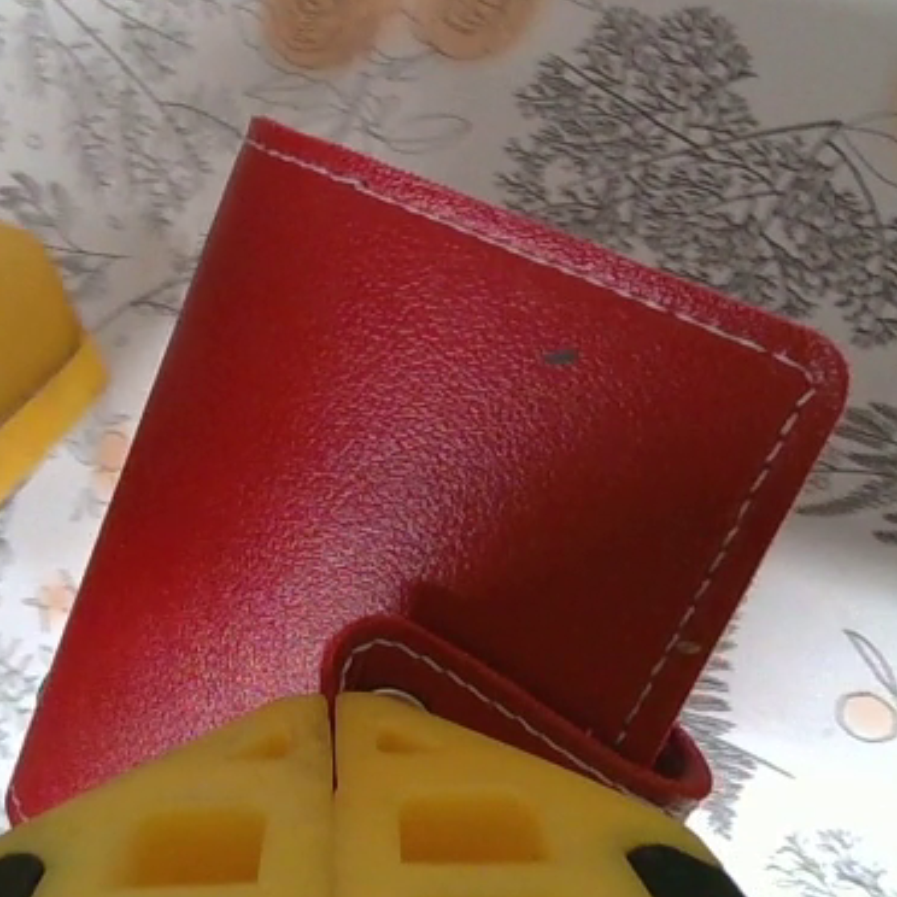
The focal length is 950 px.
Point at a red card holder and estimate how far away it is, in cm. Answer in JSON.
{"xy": [466, 461], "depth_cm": 9.5}
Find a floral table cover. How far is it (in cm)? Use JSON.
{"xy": [760, 47], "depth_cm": 17.2}
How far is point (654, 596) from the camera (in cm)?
8.7
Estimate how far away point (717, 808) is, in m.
0.16
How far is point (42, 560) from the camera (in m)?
0.27
